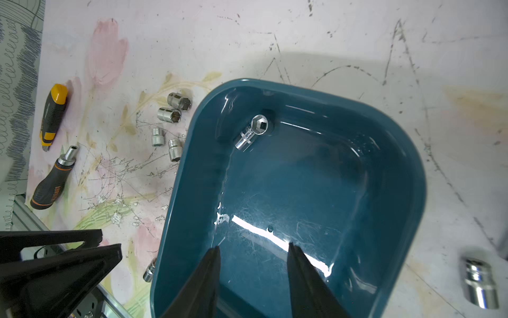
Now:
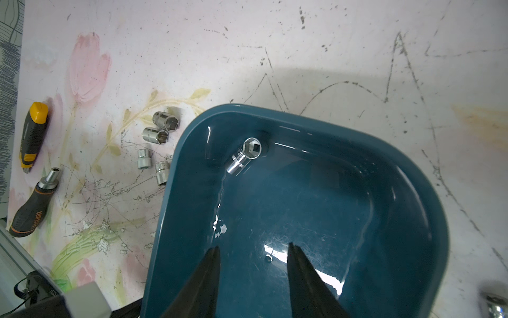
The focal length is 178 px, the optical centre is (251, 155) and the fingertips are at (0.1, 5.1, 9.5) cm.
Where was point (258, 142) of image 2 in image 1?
[265, 120]
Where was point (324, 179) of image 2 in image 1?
[324, 155]
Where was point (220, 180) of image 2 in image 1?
[228, 156]
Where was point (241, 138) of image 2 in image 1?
[249, 116]
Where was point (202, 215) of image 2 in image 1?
[210, 189]
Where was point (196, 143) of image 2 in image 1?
[209, 117]
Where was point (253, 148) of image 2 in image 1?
[259, 126]
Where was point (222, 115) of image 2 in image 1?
[235, 90]
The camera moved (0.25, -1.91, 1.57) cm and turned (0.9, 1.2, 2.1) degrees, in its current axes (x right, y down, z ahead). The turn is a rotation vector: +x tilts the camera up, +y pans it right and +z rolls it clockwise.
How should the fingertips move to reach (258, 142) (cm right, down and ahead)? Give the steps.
Match in image 1: (265, 120)
Lens distortion: small
Without the rotation = (265, 120) rotated by (-0.9, -1.2, -2.1) degrees = (260, 123)
Parallax in y = 123 - 142 = -19 px
Pixels from centre = 123 - 155 = -32 px
Depth = (focal length · move down - pixels from centre · move ahead) / parallax = (178 · (-1.91) - (-32) · 1.57) / (-19) = (-339.98 - (-50.24)) / (-19) = -289.74 / (-19) = 15.2 cm
Right of the camera = (x - centre x) · depth / focal length = (258 - 251) · 15.2 / 178 = 0.6 cm
Down from the camera = (y - centre y) · depth / focal length = (142 - 155) · 15.2 / 178 = -1.1 cm
Offset = (right, down, depth) - fingertips = (0.6, -1.1, 15.2) - (0.1, 5.1, 9.5) = (0.5, -6.2, 5.7) cm
Would closing now pinch that exact spot? no
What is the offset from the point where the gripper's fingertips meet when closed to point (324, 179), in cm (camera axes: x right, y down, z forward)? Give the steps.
Match in image 1: (324, 155)
Lens distortion: small, but non-square pixels can throw off triangulation
Estimated depth ≈ 15.6 cm
Right of the camera ≈ 6.4 cm
Down from the camera ≈ 1.9 cm
Offset = (right, down, depth) - fingertips = (6.4, 1.9, 15.6) - (0.1, 5.1, 9.5) = (6.3, -3.2, 6.1) cm
Would closing now pinch that exact spot? no
